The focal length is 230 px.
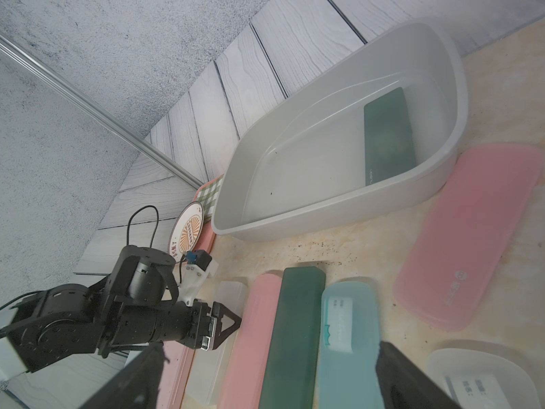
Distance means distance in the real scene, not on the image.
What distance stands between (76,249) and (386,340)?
814mm

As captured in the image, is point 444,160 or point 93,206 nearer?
point 444,160

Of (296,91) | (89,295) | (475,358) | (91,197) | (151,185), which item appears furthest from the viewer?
(151,185)

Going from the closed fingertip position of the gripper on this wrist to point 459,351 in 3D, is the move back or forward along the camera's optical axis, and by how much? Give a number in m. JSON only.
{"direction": "forward", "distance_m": 0.125}

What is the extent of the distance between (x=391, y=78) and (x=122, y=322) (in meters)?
0.56

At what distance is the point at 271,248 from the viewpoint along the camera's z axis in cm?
45.9

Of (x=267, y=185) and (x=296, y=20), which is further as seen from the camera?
(x=267, y=185)

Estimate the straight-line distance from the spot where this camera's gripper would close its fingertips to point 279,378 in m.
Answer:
0.26

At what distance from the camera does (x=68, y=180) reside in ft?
2.16

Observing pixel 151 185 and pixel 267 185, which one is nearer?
pixel 267 185

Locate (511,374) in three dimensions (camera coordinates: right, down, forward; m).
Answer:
(0.205, 0.136, 0.192)

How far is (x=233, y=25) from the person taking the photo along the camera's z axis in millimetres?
517

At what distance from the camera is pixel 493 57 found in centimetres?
35.0

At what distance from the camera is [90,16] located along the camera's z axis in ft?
1.78

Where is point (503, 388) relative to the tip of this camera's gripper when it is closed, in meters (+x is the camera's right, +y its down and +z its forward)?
(0.198, 0.092, 0.097)

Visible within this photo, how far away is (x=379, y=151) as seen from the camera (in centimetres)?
36.6

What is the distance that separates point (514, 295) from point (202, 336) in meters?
0.37

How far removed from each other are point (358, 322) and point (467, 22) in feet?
1.49

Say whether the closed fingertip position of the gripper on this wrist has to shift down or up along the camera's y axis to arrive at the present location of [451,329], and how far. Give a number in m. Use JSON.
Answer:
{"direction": "down", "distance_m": 0.064}

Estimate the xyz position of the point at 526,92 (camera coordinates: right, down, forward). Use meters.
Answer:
(0.320, -0.131, 0.297)

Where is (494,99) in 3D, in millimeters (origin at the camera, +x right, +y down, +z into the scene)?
(301, -133, 319)

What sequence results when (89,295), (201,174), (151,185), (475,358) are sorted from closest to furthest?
(475,358)
(89,295)
(151,185)
(201,174)

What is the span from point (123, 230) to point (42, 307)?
56.6 cm

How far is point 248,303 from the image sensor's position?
1.348 ft

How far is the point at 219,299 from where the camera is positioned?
19.12 inches

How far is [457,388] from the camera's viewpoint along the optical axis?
0.679 ft

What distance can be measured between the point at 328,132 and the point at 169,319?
0.44 m
